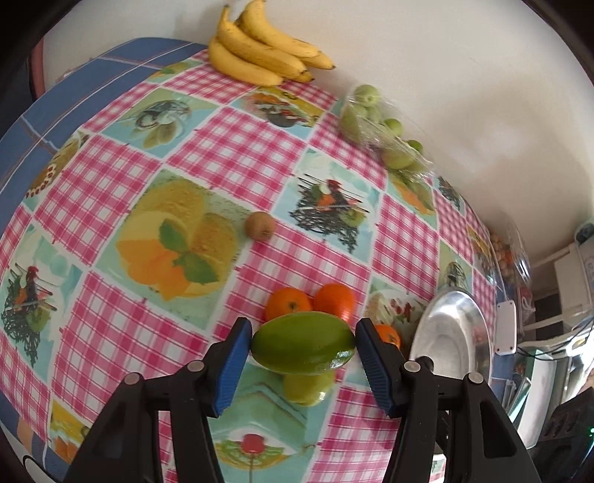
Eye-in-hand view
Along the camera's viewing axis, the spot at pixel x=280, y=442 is 14.6 centimeters out.
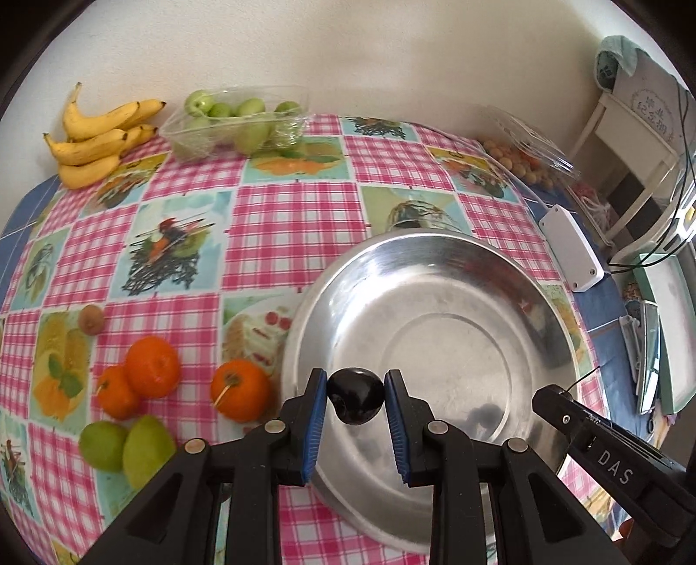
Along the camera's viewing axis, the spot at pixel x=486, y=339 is 20.0 centimeters out.
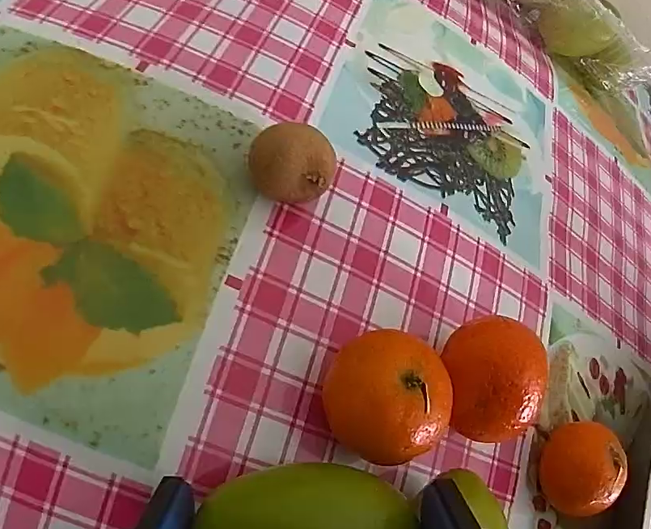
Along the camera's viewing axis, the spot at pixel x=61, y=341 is 11.5 centimeters out.
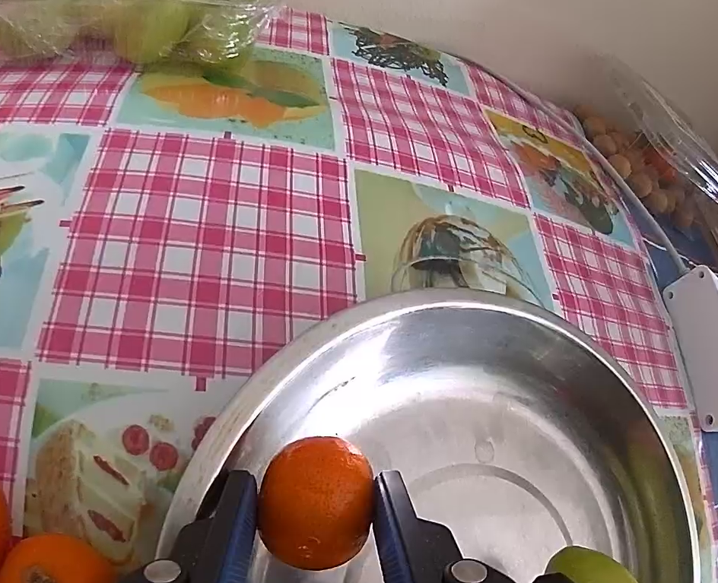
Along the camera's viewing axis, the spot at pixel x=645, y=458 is 18.3 centimeters out.
